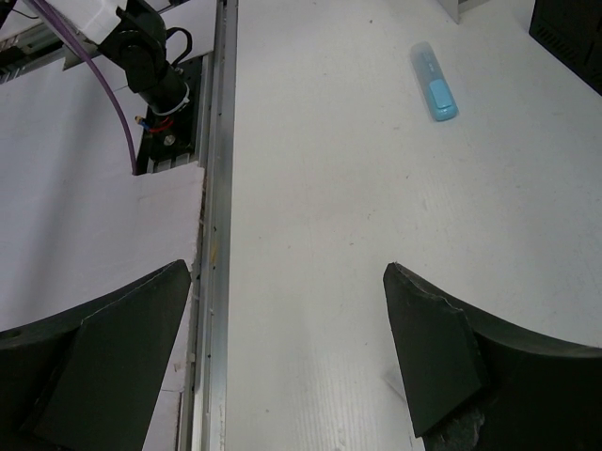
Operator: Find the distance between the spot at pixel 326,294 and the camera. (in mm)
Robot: Depth: 345 mm.
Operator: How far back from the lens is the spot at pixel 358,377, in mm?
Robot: Depth: 302 mm.
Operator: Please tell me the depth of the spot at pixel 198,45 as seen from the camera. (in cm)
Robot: About 62.9 cm.
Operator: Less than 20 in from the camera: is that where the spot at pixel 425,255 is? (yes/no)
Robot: yes
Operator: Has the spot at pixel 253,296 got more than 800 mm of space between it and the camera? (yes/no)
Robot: no
